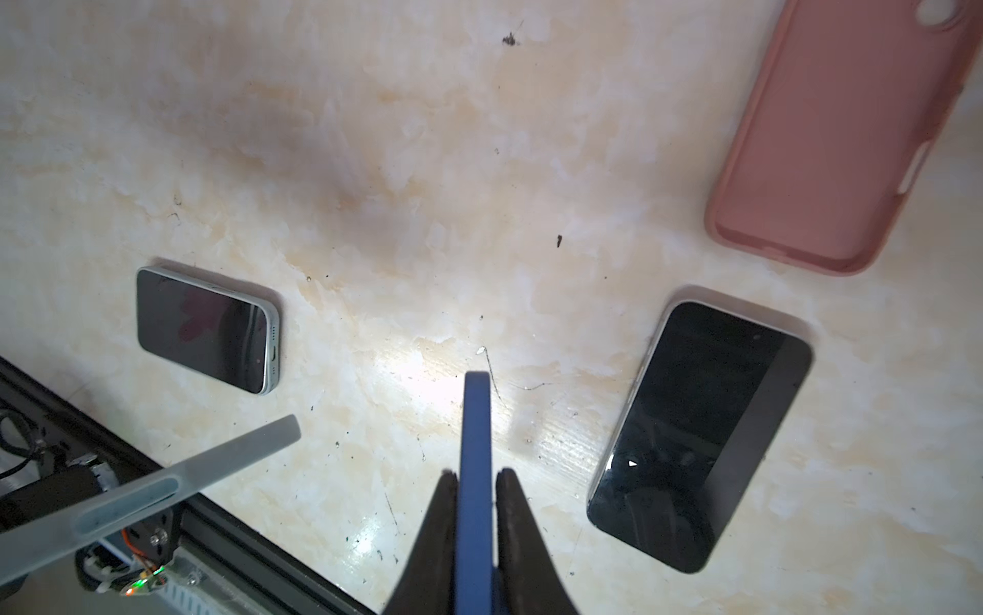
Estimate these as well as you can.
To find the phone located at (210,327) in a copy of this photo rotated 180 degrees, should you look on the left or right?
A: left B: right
B

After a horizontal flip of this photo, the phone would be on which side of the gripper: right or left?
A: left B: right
B

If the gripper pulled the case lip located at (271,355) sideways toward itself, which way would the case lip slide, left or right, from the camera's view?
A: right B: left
A

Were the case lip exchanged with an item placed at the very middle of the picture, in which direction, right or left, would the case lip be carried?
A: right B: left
A

